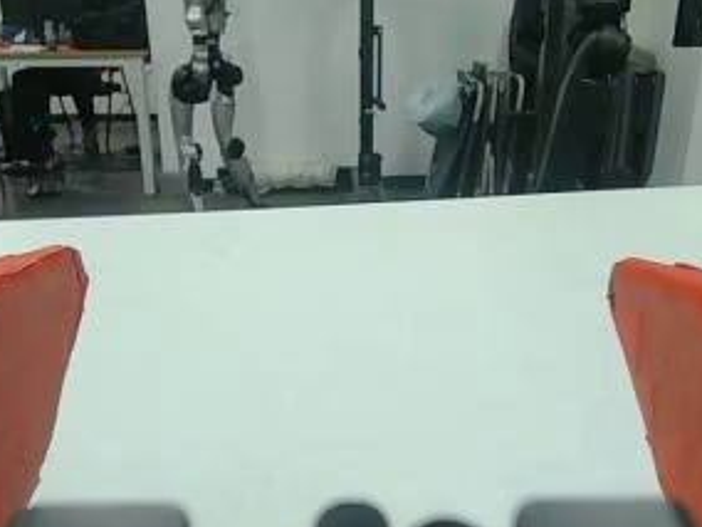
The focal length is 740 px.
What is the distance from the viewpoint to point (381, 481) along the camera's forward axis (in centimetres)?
26.2

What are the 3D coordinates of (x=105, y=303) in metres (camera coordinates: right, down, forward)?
(-0.139, 0.023, 0.419)

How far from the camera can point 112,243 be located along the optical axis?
532 millimetres

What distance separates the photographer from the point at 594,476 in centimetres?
27.0

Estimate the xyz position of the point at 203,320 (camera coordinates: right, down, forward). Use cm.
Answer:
(-8.0, 3.1, 40.1)

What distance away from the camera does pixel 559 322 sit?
1.334 ft

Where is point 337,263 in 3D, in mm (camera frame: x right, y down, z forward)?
(-9, 0, 497)

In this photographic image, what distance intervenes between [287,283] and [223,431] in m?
0.176

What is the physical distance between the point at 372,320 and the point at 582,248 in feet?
0.685

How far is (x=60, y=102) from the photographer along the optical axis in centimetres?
337.3

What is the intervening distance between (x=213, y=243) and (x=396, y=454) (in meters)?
0.295

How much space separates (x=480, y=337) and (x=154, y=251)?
0.245 metres

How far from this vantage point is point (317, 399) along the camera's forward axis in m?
0.321

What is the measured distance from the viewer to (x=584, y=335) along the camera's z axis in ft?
1.285

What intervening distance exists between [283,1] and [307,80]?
0.954 ft

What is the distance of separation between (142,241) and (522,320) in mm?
278

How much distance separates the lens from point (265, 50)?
2936mm

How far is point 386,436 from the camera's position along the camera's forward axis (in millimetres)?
293
